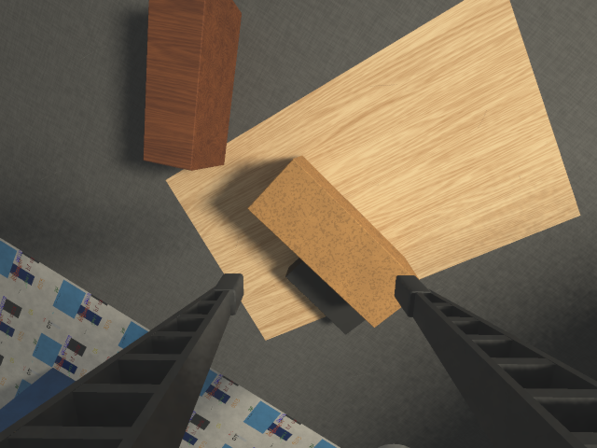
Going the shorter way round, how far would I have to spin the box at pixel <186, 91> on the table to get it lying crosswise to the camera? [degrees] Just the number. 79
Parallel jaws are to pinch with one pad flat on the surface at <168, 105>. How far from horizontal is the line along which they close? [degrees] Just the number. 90
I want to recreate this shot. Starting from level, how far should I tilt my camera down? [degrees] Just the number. 73
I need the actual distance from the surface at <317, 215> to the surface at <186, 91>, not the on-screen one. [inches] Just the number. 6.7
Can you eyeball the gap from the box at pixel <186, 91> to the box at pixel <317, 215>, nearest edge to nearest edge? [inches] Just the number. 2.6
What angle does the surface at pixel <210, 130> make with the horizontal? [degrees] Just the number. 90
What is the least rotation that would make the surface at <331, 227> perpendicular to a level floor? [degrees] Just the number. 90
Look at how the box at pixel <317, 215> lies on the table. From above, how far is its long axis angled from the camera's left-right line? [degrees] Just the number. 44
